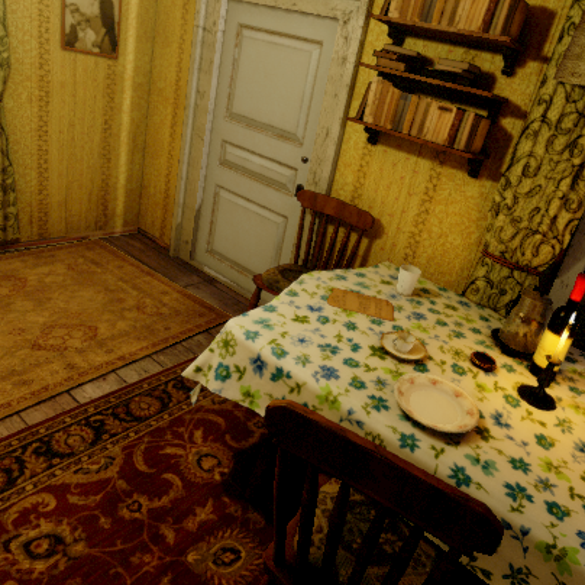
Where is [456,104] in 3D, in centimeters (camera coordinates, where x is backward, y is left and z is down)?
(-240, -92, -105)

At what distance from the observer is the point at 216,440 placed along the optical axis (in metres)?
2.49

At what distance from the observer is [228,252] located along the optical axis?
4.00m

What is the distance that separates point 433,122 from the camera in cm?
228

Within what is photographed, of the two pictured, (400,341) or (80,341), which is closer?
(400,341)

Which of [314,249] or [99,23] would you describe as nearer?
[314,249]

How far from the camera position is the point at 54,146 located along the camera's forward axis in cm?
378

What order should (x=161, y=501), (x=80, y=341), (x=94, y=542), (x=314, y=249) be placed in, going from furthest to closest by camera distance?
(x=314, y=249), (x=80, y=341), (x=161, y=501), (x=94, y=542)

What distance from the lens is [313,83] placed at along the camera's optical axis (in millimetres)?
3065

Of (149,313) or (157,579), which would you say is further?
(149,313)

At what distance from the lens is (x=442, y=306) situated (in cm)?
233

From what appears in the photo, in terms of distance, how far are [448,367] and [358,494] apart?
60 cm

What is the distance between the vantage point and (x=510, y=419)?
1588 millimetres

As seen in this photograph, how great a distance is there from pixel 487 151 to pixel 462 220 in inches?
16.1

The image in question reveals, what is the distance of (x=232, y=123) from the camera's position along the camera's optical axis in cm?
362

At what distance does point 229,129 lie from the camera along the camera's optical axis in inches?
144

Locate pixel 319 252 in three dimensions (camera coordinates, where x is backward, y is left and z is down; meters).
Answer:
(-3.07, -0.19, -0.27)

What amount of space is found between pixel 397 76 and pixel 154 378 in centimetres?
223

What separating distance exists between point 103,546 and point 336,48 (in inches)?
111

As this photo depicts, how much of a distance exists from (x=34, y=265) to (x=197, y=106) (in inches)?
67.9

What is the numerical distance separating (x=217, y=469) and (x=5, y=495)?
2.69 feet

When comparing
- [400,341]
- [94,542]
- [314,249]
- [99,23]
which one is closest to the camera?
[400,341]

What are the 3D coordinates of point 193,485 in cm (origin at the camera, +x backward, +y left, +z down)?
(-224, 42, 85)
